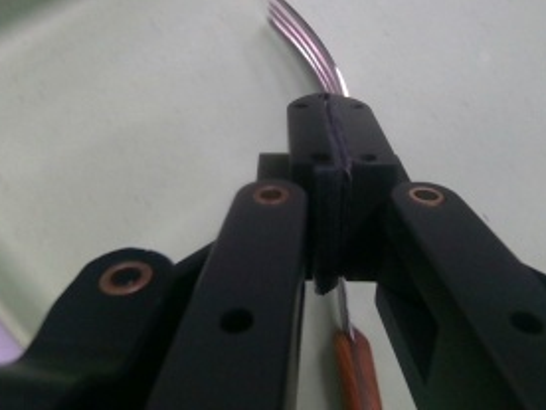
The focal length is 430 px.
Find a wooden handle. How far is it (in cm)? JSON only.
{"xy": [355, 355], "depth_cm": 13.4}
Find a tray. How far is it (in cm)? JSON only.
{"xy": [84, 102], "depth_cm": 12.6}
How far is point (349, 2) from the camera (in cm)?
15.4
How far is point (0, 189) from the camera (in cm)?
11.6
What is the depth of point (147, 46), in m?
0.133
